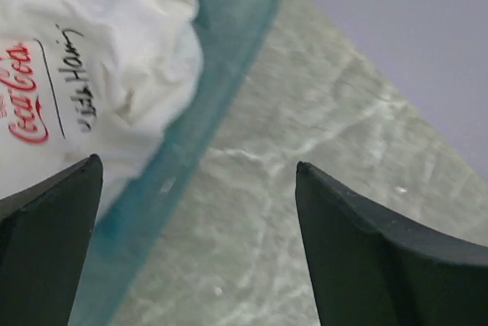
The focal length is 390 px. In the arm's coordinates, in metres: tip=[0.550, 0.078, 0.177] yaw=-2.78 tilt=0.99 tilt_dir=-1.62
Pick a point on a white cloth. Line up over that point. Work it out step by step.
White cloth: at (49, 50)
Going straight down, the gripper lands at: (123, 151)
Gap right in the image ≈ -0.040 m
Gap up in the image ≈ 0.056 m
Image right, in the arm's axes = (cos(yaw), sin(yaw)) = (cos(-2.78), sin(-2.78)) = (-0.935, -0.354)
Image up, in the arm's axes = (-sin(yaw), cos(yaw)) = (0.354, -0.935)
Move = gap right × image right + gap up × image up = -0.040 × (-0.935, -0.354) + 0.056 × (0.354, -0.935) = (0.057, -0.038) m
Goal = tip + move = (0.550, 0.078) + (0.057, -0.038) = (0.607, 0.040) m
Length of the move = √(0.057² + (-0.038)²) = 0.069 m
Lined up to begin with (within 0.02 m)? 0.069 ≥ 0.02, so no
